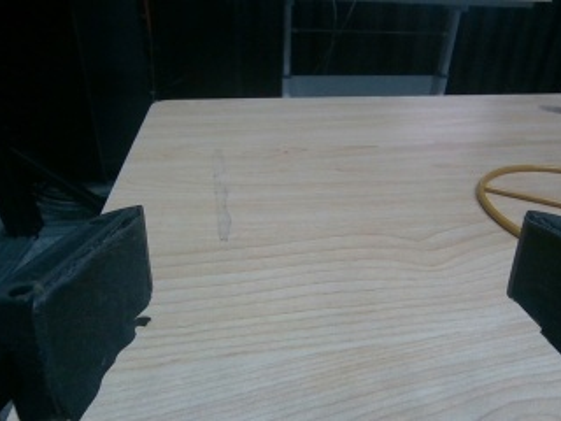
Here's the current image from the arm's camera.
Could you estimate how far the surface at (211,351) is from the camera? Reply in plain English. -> 0.166 m, roughly.
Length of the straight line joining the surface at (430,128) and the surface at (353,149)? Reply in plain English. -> 0.124 m or so.
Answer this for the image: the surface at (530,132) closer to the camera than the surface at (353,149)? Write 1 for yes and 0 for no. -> 0
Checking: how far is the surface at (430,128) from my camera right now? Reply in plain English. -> It's 0.433 m away.
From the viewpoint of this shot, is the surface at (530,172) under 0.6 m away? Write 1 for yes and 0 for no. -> 1
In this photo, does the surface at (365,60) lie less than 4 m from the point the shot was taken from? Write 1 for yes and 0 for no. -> 1
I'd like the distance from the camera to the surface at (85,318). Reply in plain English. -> Estimated at 0.067 m.
